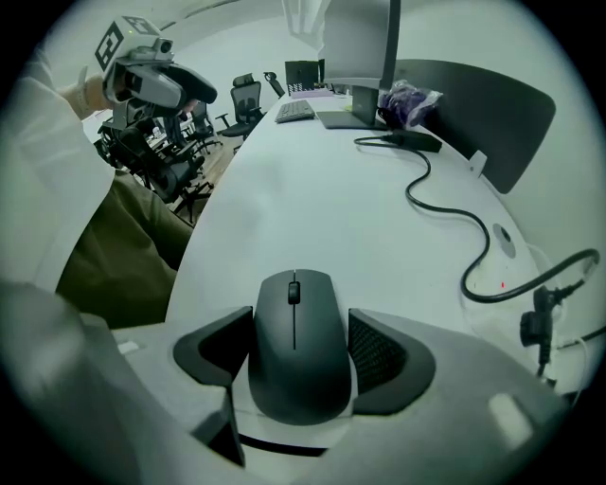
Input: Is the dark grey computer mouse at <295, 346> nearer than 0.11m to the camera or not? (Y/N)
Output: Y
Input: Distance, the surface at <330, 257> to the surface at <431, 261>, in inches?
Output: 4.1in
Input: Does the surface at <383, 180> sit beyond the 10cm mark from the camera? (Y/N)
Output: Y
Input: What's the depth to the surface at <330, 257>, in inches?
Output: 5.2in
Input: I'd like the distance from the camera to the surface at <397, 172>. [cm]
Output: 19.6cm
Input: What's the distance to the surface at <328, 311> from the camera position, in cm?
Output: 9.2cm
